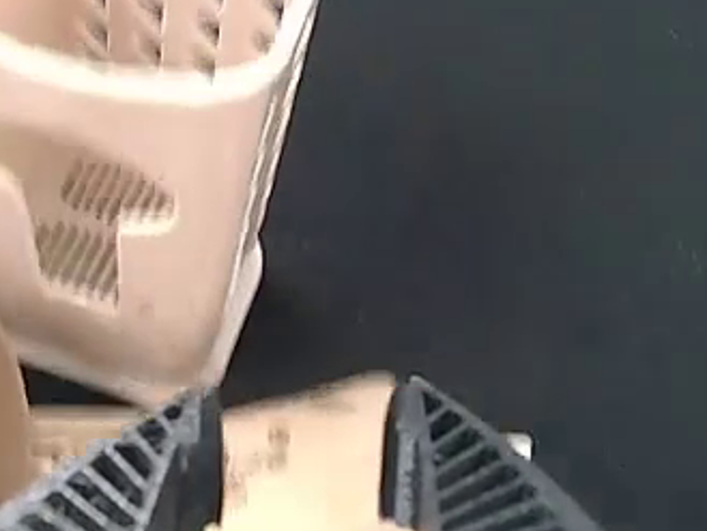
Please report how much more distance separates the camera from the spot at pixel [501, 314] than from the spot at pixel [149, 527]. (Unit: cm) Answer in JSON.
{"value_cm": 21.4}
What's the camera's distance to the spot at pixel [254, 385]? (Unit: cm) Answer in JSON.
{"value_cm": 29.4}
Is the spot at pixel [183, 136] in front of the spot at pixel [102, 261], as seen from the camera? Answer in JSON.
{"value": true}
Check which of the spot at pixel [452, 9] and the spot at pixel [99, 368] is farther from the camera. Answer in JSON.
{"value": "spot at pixel [452, 9]"}
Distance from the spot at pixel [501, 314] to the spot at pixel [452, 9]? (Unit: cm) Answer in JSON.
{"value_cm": 12.5}
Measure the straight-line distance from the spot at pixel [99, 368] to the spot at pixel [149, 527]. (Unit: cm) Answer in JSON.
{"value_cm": 18.5}
